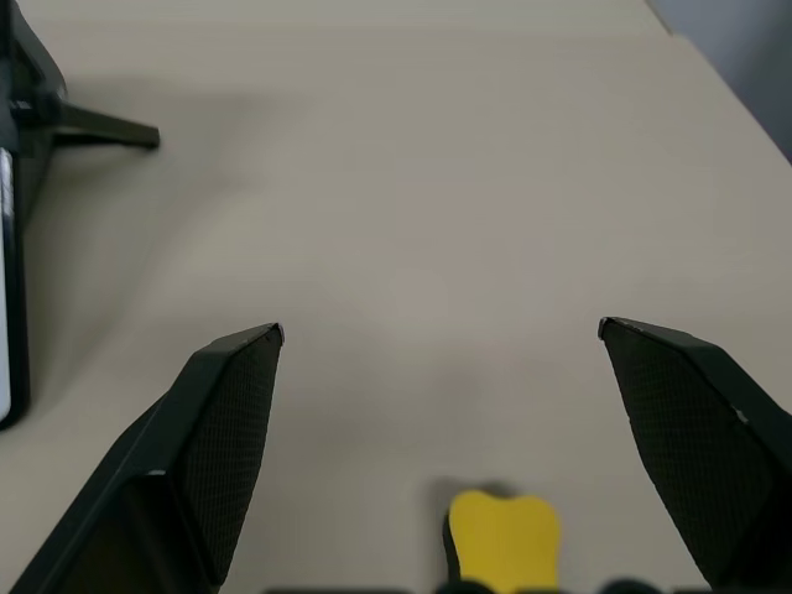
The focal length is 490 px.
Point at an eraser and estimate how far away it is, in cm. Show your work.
Pixel: (504, 545)
Opposite edges: (452, 542), (559, 542)
Span in the image = 559 - 452 = 107 px
Real span ≈ 3.5 cm
Depth = focal length * real span / span in the image = 490 * 3.5 / 107 = 16.0 cm
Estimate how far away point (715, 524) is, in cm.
6.8
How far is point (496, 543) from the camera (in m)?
0.16
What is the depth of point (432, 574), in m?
0.17
